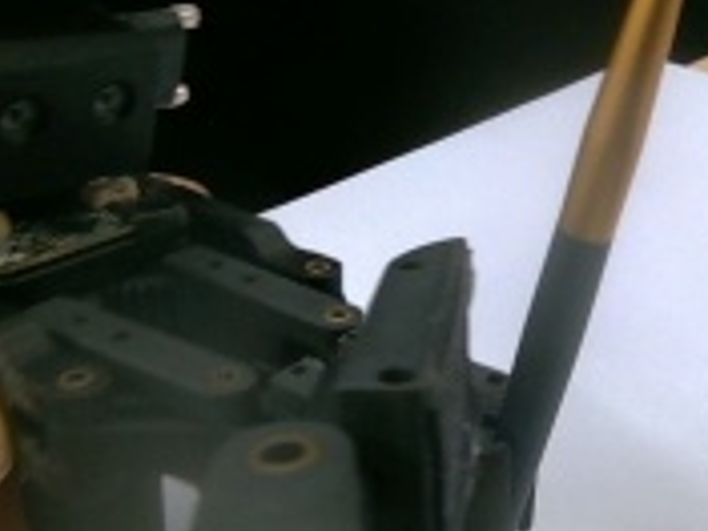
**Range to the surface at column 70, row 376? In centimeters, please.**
14.4 centimeters

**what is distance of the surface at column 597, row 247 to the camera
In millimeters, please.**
105 millimeters

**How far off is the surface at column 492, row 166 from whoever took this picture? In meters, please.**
0.511 meters

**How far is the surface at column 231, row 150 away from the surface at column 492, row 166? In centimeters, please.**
46.5 centimeters

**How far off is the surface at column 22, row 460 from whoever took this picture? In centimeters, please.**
15.2 centimeters

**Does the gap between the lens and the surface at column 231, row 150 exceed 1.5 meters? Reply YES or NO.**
NO

